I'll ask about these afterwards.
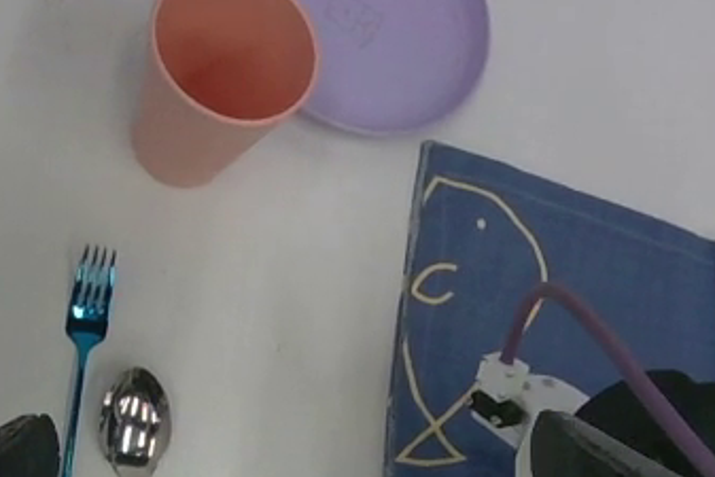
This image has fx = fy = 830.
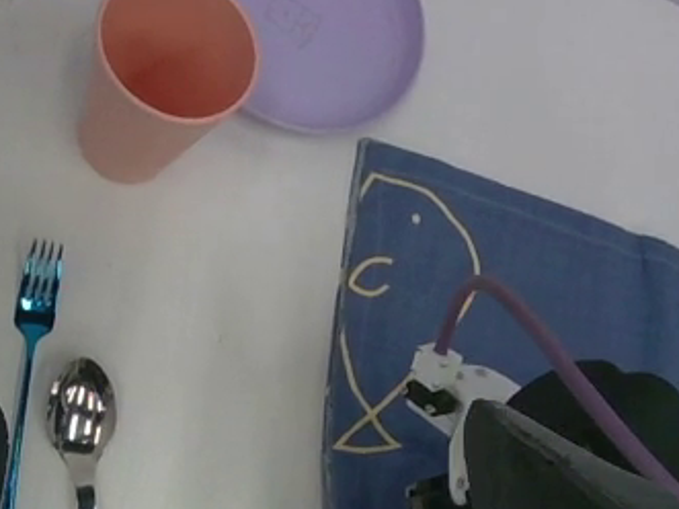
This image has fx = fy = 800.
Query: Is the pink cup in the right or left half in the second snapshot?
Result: Left
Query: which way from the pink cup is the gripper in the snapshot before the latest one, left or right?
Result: Right
